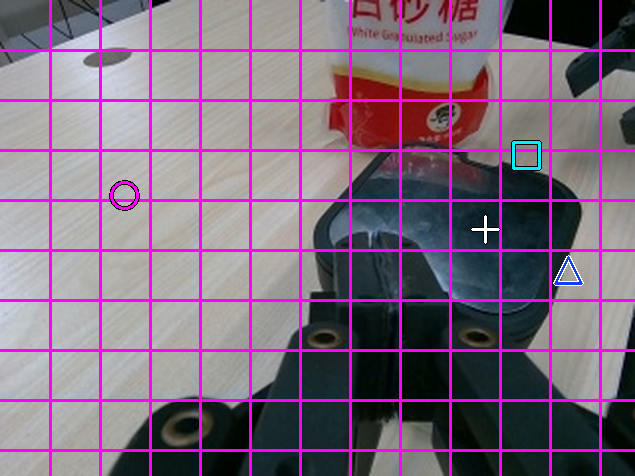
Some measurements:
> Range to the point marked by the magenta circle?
11.7 in
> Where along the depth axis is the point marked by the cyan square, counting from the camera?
11.9 in
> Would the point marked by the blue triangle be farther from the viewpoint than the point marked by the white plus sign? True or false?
true
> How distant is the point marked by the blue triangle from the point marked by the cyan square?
4.2 in
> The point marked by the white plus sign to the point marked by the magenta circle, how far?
10.0 in
